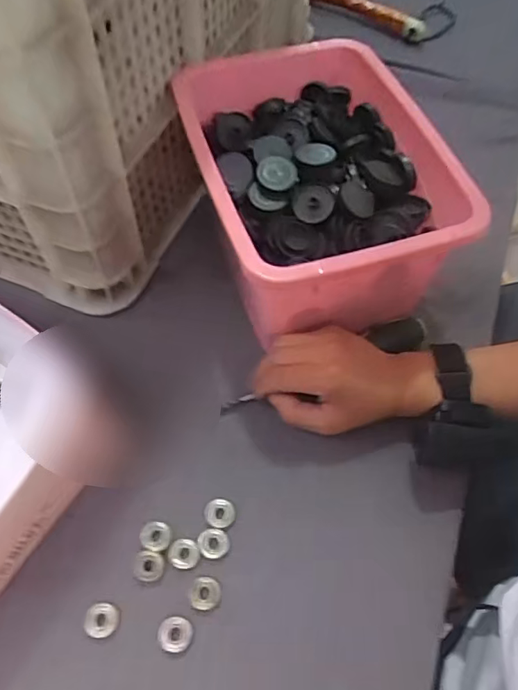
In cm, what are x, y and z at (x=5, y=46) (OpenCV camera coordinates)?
(-14.4, -17.0, 30.1)

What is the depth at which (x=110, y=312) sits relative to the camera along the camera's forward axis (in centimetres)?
50.2

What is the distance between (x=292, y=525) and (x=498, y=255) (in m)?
0.331

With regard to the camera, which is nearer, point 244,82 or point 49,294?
point 244,82

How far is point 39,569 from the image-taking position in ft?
1.229

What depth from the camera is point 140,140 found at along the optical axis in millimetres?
443

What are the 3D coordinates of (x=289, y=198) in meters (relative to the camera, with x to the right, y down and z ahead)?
(0.025, -0.116, 0.422)

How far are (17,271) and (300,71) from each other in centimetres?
32.4

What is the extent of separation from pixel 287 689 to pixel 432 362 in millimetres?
256

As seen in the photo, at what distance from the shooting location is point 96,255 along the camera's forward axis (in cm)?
45.1

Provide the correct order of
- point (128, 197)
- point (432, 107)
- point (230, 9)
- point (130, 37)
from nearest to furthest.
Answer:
point (130, 37) → point (128, 197) → point (230, 9) → point (432, 107)

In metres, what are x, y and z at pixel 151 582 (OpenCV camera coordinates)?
(-0.076, 0.169, 0.378)

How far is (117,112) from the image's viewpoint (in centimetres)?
40.8

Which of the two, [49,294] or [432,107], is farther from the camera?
[432,107]

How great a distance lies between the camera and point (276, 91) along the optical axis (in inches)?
18.80

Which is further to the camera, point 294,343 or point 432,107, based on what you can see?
point 432,107

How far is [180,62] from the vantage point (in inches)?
17.51

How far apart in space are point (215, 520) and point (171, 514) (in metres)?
0.035

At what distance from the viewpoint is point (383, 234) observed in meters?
0.414

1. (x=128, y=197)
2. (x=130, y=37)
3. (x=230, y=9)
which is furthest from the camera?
(x=230, y=9)

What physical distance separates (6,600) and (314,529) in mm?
221

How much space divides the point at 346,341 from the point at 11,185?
279mm

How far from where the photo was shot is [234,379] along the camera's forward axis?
0.459m
